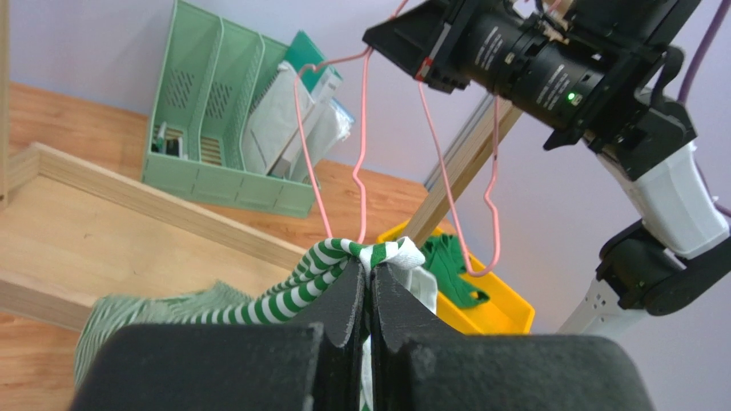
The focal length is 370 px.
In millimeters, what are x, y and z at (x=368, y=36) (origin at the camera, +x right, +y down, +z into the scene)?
(-2, -169, 360)

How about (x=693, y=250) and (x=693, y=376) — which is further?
(x=693, y=376)

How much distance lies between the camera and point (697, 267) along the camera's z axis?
0.405m

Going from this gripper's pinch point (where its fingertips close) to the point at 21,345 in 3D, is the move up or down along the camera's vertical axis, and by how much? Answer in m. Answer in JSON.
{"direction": "down", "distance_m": 0.131}

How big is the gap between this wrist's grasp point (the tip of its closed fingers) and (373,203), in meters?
0.901

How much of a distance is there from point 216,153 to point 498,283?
29.57 inches

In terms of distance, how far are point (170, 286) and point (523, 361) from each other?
1.975ft

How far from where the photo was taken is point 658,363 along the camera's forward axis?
73.9 centimetres

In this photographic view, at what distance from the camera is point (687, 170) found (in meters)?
0.332

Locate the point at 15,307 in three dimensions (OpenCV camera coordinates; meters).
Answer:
(-0.405, 0.112, 0.419)

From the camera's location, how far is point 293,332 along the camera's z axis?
0.034 m

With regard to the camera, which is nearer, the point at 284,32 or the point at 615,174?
the point at 615,174

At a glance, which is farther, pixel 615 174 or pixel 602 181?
pixel 602 181

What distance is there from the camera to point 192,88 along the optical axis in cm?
80.7

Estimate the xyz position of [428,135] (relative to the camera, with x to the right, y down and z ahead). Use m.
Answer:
(0.188, -0.243, 1.215)

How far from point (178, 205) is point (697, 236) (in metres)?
0.699

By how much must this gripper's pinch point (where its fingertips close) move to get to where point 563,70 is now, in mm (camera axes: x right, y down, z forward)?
(138, -118, 112)

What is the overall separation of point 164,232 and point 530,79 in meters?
0.584

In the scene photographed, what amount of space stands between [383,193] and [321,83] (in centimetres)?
50.3

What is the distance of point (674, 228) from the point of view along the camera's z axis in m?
0.380

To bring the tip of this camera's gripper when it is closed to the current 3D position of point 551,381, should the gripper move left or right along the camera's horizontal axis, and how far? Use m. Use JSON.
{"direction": "right", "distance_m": 0.016}

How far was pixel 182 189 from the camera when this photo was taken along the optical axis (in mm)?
675

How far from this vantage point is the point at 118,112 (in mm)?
800

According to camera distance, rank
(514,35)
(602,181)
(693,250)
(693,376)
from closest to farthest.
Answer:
(514,35)
(693,250)
(693,376)
(602,181)

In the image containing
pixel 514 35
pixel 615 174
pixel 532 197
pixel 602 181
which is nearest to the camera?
pixel 514 35

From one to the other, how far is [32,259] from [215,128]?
1.614 feet

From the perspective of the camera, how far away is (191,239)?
624mm
